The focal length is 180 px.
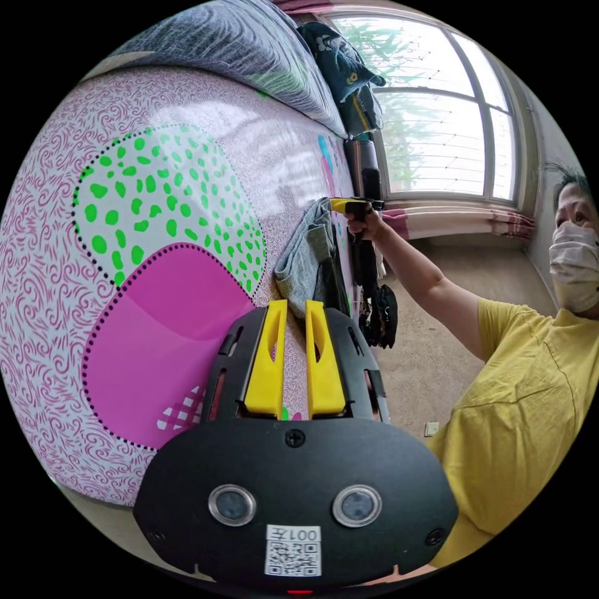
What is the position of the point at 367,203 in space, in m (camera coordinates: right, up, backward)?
(0.153, 0.229, -0.348)

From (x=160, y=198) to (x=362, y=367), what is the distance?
0.142 metres

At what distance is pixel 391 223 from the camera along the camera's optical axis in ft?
5.810

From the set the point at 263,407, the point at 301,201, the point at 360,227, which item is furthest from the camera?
the point at 360,227

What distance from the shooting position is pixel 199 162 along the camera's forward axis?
0.090 metres

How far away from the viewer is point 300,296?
0.223 metres

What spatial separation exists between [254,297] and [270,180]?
14.4cm

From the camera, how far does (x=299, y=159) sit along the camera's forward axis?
26.5 cm

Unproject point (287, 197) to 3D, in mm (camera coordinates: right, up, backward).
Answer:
(-19, 150, -221)

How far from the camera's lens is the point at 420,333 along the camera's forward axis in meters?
1.365

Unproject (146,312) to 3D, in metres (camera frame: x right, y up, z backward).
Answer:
(-0.080, -0.004, -0.070)

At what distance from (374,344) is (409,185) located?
2254 millimetres

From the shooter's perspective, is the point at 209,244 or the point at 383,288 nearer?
the point at 209,244

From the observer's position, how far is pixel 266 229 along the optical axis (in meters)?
0.174

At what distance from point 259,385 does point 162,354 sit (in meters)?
0.060

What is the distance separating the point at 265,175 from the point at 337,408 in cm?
22.5

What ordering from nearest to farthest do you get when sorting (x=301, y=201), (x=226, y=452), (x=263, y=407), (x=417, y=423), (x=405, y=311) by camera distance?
1. (x=226, y=452)
2. (x=263, y=407)
3. (x=301, y=201)
4. (x=417, y=423)
5. (x=405, y=311)

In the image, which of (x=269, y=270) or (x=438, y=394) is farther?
(x=438, y=394)

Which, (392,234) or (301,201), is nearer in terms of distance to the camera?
(301,201)

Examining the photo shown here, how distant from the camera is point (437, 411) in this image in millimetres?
945

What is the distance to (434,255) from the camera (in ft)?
6.319

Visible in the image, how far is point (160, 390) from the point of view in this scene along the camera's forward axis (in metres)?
0.072

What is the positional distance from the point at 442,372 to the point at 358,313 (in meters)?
0.938
